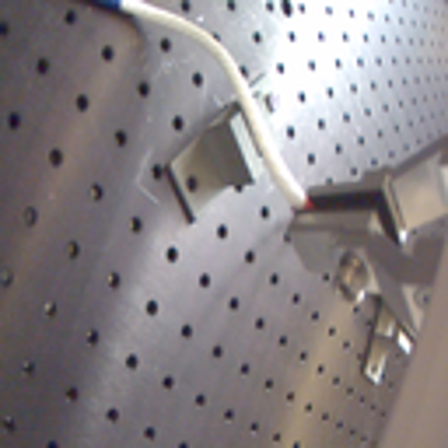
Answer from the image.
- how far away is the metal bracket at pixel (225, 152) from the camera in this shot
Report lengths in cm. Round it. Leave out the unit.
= 20
